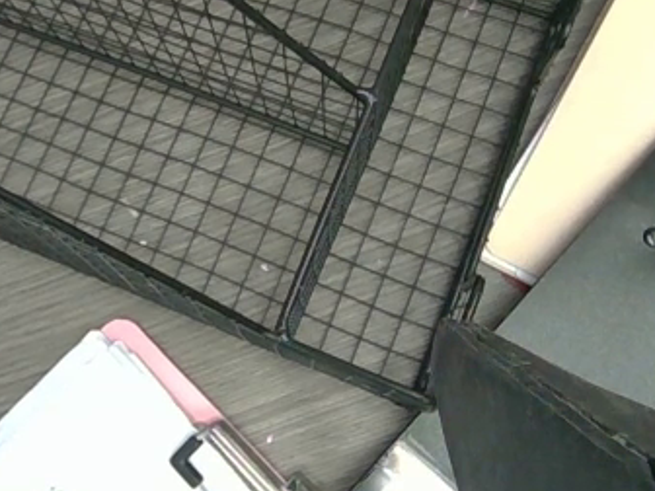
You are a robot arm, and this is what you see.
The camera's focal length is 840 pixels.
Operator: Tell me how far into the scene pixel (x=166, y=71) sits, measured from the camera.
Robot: About 39.0 cm.
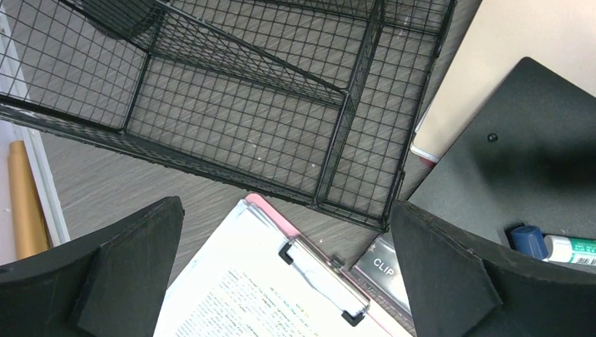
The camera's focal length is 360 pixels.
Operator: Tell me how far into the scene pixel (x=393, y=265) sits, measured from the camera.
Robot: About 31.7 cm.
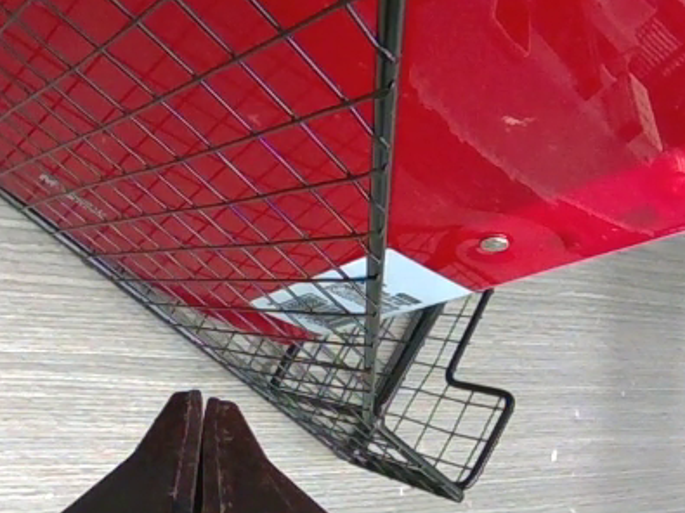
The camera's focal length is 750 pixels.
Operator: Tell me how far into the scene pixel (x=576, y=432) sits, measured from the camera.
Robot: About 45.0 cm.
